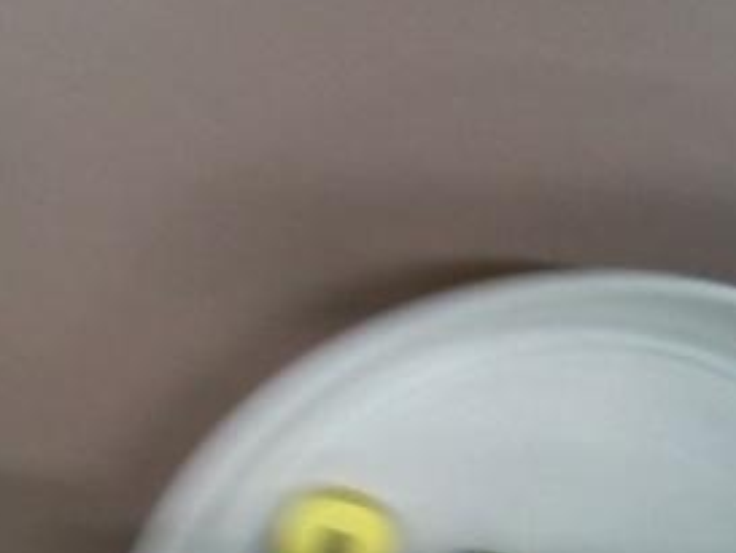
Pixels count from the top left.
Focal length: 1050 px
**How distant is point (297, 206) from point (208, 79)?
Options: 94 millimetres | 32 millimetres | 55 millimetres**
32 millimetres

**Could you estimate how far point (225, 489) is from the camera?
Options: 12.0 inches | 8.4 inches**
8.4 inches

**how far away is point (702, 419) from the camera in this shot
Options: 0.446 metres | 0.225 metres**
0.225 metres

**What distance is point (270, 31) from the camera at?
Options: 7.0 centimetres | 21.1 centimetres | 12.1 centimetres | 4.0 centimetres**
21.1 centimetres

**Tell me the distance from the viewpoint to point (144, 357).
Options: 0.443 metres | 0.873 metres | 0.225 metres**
0.225 metres

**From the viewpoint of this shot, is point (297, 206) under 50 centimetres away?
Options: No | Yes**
Yes

